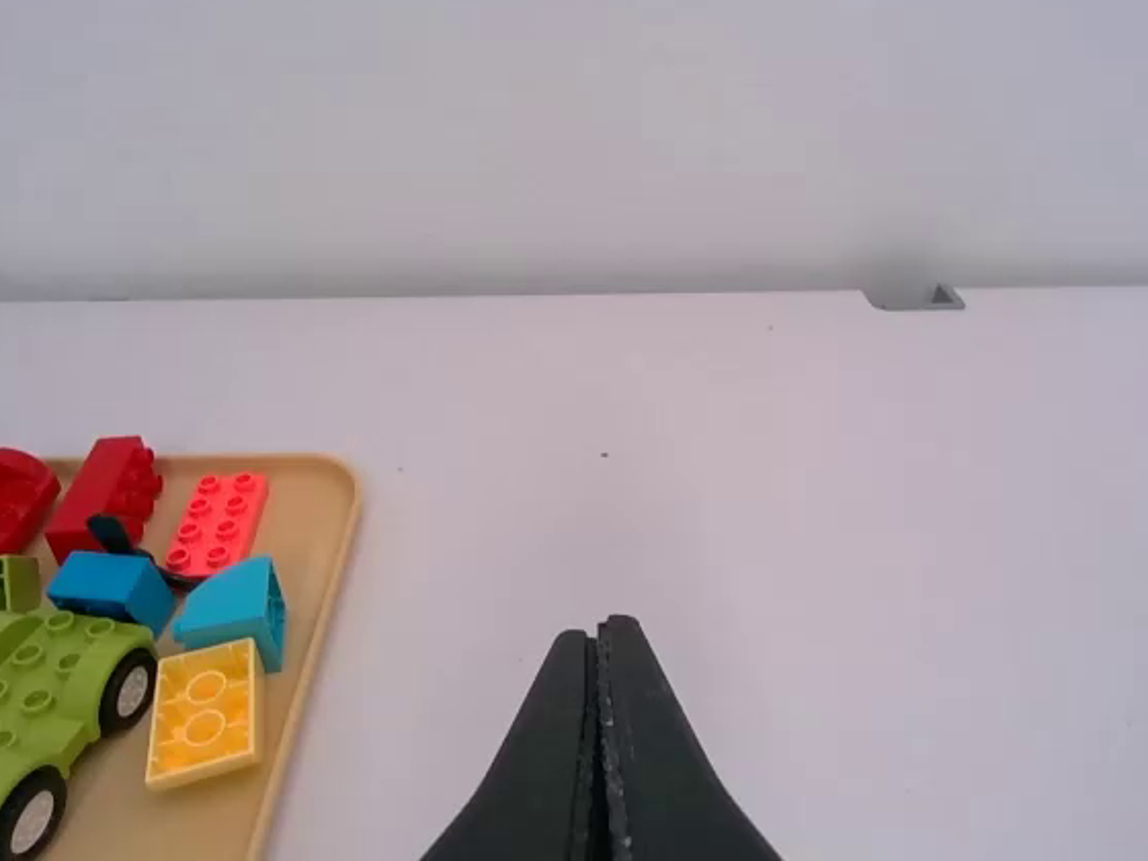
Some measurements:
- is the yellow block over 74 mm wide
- No.
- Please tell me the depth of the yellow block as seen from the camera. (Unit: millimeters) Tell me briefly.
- Somewhere near 267 mm.
